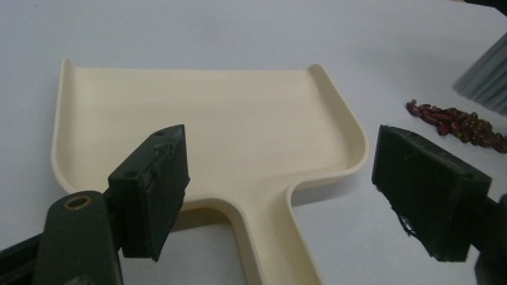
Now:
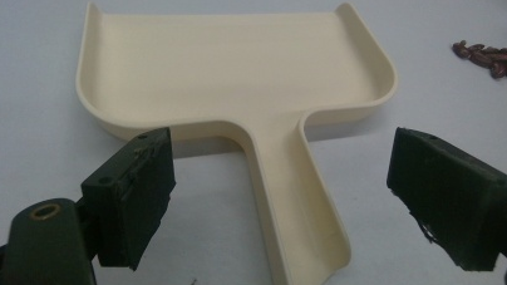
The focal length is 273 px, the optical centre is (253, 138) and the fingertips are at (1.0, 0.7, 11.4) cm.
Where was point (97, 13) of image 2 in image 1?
[70, 66]
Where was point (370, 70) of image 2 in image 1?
[343, 133]
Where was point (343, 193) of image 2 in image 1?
[325, 260]
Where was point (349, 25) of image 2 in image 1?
[321, 86]
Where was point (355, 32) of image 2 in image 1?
[327, 93]
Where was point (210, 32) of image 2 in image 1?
[189, 88]
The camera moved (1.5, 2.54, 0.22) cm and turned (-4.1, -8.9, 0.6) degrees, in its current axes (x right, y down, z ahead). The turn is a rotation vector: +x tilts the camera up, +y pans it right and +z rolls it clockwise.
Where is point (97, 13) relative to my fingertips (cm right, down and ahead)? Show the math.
Match in image 1: (70, 66)
Lens distortion: small
Without the rotation = (70, 66) rotated by (4.1, 8.9, -0.6) degrees = (122, 53)
Parallax in y = 53 − 13 = 40 px
Pixels from centre = 53 − 138 = -85 px
Depth = (focal length × move down − pixels from centre × move ahead) ÷ parallax = (273 × 2.54 − (-85) × 0.22) ÷ 40 = (693.42 − (-18.7)) ÷ 40 = 712.12 ÷ 40 = 17.8 cm
Right of the camera = (x − centre x) × depth ÷ focal length = (97 − 253) × 17.8 ÷ 273 = -10.2 cm
Down from the camera = (y − centre y) × depth ÷ focal length = (13 − 138) × 17.8 ÷ 273 = -8.2 cm
Offset = (right, down, depth) − fingertips = (-10.2, -8.2, 17.8) − (1.0, 0.7, 11.4) = (-11.2, -8.9, 6.4) cm
If I closed now, would that point be between the fingertips? no
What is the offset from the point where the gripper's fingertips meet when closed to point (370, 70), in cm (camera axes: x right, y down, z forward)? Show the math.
Match in image 1: (343, 133)
Lens distortion: small
Without the rotation = (343, 133) rotated by (4.1, 8.9, -0.6) degrees = (393, 111)
Parallax in y = 111 − 70 = 41 px
Pixels from centre = 111 − 138 = -27 px
Depth = (focal length × move down − pixels from centre × move ahead) ÷ parallax = (273 × 2.54 − (-27) × 0.22) ÷ 41 = (693.42 − (-5.94)) ÷ 41 = 699.36 ÷ 41 = 17.1 cm
Right of the camera = (x − centre x) × depth ÷ focal length = (370 − 253) × 17.1 ÷ 273 = 7.3 cm
Down from the camera = (y − centre y) × depth ÷ focal length = (70 − 138) × 17.1 ÷ 273 = -4.3 cm
Offset = (right, down, depth) − fingertips = (7.3, -4.3, 17.1) − (1.0, 0.7, 11.4) = (6.3, -5.0, 5.7) cm
If I closed now, would that point be between the fingertips? no
